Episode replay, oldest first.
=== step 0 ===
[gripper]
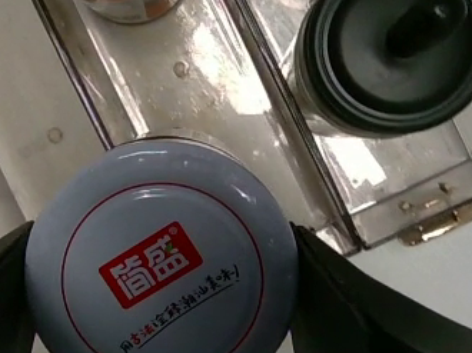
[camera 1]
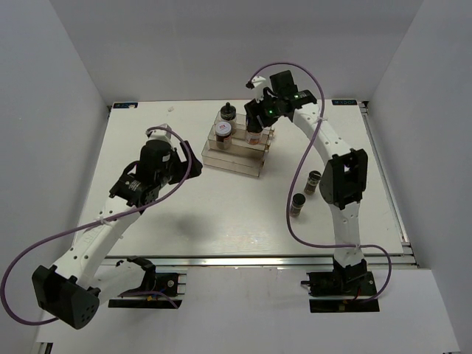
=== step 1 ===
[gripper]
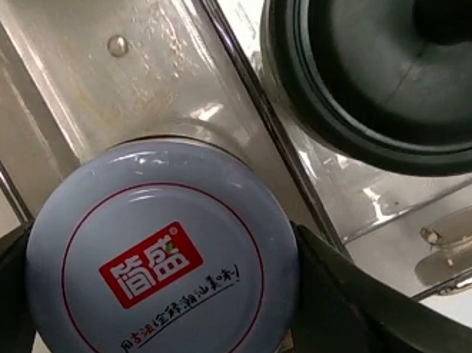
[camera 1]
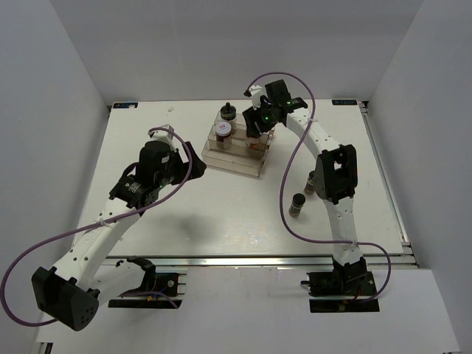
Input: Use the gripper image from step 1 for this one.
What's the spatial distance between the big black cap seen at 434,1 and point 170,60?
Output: 13.7 centimeters
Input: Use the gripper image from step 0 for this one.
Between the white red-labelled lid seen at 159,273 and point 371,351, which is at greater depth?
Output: the white red-labelled lid seen at 159,273
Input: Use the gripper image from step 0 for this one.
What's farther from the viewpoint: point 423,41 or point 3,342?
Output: point 423,41
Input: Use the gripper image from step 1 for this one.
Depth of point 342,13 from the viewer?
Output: 10.5 centimeters
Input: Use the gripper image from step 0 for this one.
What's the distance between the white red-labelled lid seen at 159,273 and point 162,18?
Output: 20.9 centimeters
